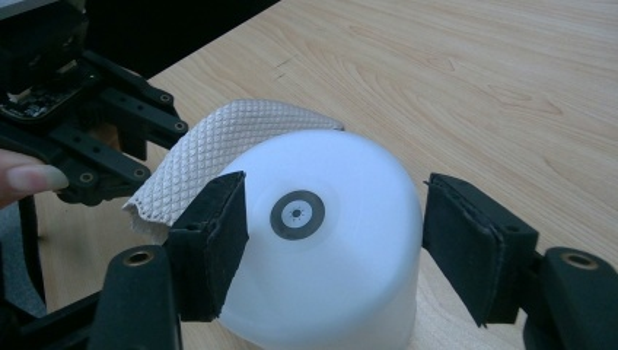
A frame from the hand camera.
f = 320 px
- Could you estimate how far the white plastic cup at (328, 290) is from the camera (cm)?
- Estimated at 8.5 centimeters.
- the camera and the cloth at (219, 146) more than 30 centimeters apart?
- No.
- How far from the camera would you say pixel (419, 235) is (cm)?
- It's about 9.3 centimeters away.
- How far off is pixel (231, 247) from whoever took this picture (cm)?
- 8.0 centimeters.
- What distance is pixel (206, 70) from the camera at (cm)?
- I'd say 42.0 centimeters.
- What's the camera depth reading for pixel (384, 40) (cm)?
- 36.5 centimeters from the camera.
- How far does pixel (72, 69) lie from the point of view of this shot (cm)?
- Its depth is about 16.7 centimeters.
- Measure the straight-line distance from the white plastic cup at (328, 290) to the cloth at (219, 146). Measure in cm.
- Somewhere around 10.4 centimeters.
